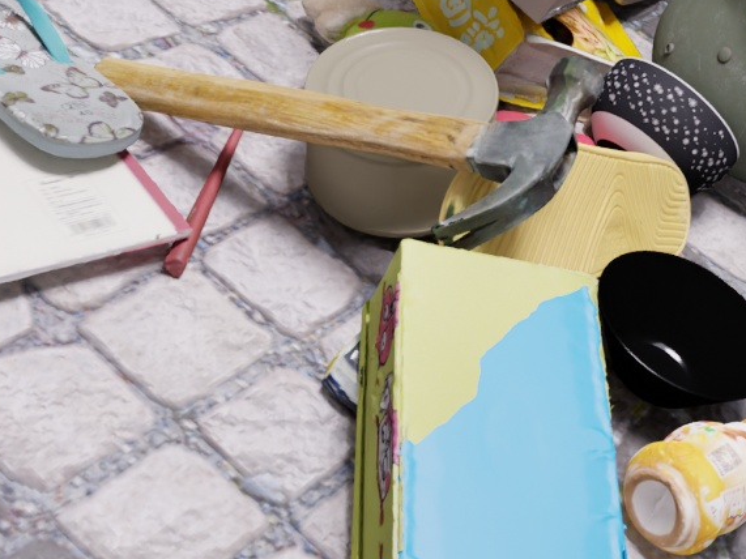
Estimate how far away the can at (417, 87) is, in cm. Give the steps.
Edge pixels: (401, 28), (401, 238)
Real size ≈ 13.8 cm
Size in the image = 238 - 28 = 210 px
Focal length ≈ 1200 px
Depth = focal length × real size / size in the image = 1200 × 13.8 / 210 = 78.9 cm
